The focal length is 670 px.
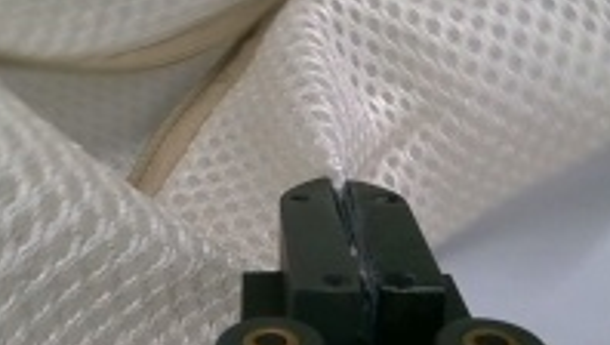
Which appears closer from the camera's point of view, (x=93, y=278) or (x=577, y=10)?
(x=93, y=278)

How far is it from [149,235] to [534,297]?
0.302 feet

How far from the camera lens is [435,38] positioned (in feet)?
0.491

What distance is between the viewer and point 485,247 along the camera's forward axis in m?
0.162

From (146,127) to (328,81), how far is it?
0.055 metres

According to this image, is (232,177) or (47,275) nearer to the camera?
(47,275)

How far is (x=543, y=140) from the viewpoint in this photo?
167 millimetres

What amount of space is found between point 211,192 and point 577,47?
91mm

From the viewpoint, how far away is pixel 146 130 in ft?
0.561

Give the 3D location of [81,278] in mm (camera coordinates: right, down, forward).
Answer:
(-37, 17, 107)

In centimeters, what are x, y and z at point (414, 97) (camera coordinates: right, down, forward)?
(2.4, -1.6, 15.2)

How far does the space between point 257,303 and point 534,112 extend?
9.8 centimetres

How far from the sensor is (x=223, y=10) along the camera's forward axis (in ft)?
0.541

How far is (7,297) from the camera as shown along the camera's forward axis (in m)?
0.099

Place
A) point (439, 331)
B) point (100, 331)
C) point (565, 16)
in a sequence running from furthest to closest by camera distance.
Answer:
point (565, 16) > point (100, 331) > point (439, 331)

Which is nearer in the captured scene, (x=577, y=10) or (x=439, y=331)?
(x=439, y=331)

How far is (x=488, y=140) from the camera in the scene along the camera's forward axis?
158 millimetres

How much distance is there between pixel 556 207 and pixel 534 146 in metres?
0.018

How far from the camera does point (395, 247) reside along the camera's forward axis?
0.296 feet

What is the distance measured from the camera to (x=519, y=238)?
0.165 m

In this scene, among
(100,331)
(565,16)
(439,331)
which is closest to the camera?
(439,331)

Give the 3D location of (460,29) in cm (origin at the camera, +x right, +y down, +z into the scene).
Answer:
(3.4, -3.1, 15.1)
